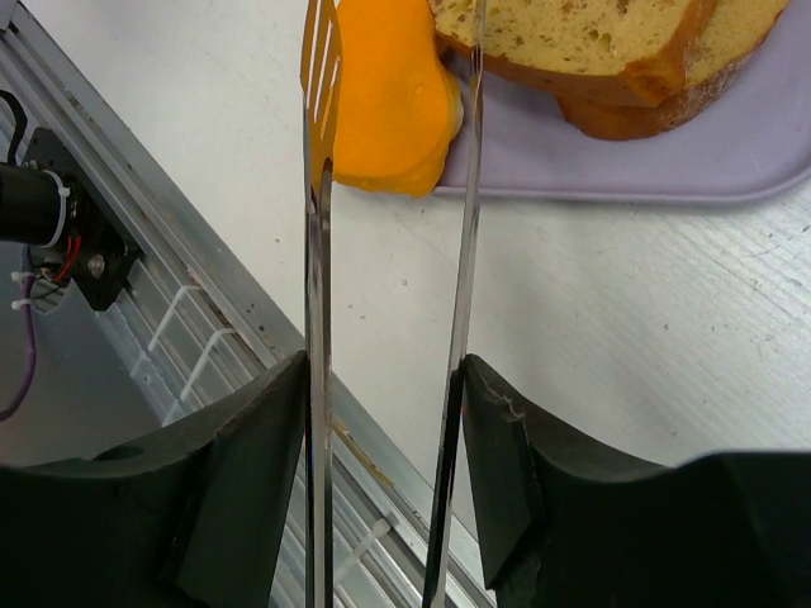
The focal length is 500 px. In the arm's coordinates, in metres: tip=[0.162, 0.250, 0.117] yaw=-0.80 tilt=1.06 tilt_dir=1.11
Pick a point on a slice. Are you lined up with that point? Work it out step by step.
Slice: pixel (741, 24)
Spot straight below the gripper: (501, 361)
Offset right in the picture ≈ 0.099 m
Offset up in the picture ≈ 0.118 m
Picture right, in the arm's axes = (cos(yaw), sin(yaw)) = (cos(-0.80), sin(-0.80)) = (0.697, -0.717)
Picture up, in the arm's axes = (-sin(yaw), cos(yaw)) = (0.717, 0.697)
Move = offset right × picture right + offset up × picture up = 0.099 × (0.697, -0.717) + 0.118 × (0.717, 0.697) = (0.154, 0.011) m
Target = tip + move = (0.162, 0.250) + (0.154, 0.011) = (0.316, 0.261) m
Length of the move = √(0.154² + 0.011²) = 0.154 m
Lined up (within 0.02 m)? 0.154 ≥ 0.02, so no
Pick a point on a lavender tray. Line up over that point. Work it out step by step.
Lavender tray: pixel (744, 151)
Spot straight below the gripper: (501, 361)
Offset right in the picture ≈ 0.101 m
Offset up in the picture ≈ 0.082 m
Picture right, in the arm's axes = (cos(yaw), sin(yaw)) = (cos(-0.80), sin(-0.80)) = (0.697, -0.717)
Picture up, in the arm's axes = (-sin(yaw), cos(yaw)) = (0.717, 0.697)
Move = offset right × picture right + offset up × picture up = 0.101 × (0.697, -0.717) + 0.082 × (0.717, 0.697) = (0.129, -0.015) m
Target = tip + move = (0.162, 0.250) + (0.129, -0.015) = (0.291, 0.235) m
Length of the move = √(0.129² + (-0.015)²) = 0.130 m
Lined up before the move (within 0.02 m)? 0.130 ≥ 0.02, so no
